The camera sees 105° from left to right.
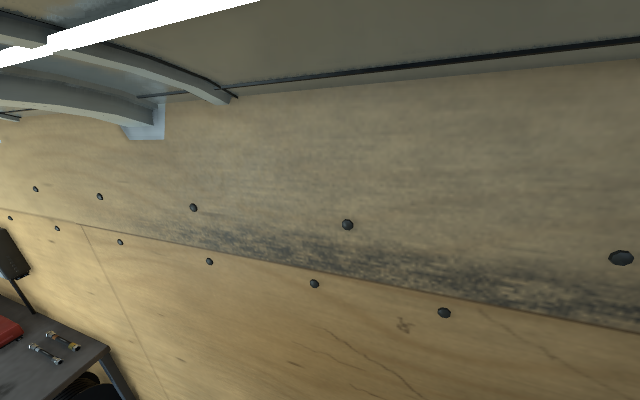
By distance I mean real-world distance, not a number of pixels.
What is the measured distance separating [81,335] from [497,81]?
2.014m

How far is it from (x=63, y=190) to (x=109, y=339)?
2.810 ft

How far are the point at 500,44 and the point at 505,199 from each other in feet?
0.667

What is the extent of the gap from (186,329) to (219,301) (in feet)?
0.923

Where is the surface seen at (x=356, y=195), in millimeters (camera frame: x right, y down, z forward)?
(64, -8, 436)

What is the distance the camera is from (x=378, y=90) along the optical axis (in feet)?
1.177

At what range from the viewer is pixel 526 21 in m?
0.214

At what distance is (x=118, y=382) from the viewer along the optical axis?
1.323 m

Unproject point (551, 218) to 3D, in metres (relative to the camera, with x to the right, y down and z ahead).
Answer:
(0.319, 0.025, 0.341)

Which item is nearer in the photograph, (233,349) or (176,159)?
(176,159)

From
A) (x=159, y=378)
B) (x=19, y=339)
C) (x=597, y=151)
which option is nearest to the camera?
(x=597, y=151)

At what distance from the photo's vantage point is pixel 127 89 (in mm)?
454

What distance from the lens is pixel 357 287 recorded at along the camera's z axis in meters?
0.515

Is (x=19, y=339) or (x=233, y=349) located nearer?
(x=233, y=349)

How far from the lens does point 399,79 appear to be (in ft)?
1.116

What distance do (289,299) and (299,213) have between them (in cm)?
24.8

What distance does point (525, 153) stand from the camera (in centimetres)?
32.4

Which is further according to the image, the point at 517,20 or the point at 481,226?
the point at 481,226

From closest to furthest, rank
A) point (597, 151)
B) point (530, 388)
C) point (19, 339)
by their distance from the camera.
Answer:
point (597, 151) → point (530, 388) → point (19, 339)

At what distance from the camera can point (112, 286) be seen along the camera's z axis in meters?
0.970

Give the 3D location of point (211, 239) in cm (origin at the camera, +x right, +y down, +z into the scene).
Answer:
(-27.7, 10.1, 63.2)

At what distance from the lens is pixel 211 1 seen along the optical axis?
0.539ft

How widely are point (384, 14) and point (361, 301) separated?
0.490m
